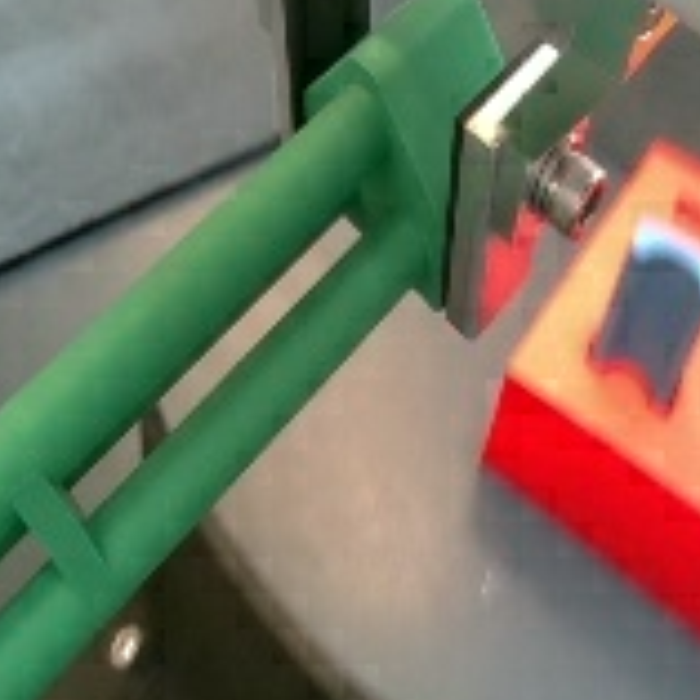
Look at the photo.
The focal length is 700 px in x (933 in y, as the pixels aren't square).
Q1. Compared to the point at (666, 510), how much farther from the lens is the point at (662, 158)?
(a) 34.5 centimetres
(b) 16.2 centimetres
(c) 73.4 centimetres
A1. b

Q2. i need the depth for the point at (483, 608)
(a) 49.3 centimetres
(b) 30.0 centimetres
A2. b

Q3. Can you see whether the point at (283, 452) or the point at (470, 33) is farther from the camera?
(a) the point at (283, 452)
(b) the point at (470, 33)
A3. a

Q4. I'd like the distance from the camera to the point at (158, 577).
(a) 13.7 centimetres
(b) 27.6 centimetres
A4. b

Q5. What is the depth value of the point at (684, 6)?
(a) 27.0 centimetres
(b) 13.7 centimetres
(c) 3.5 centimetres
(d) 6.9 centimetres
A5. d

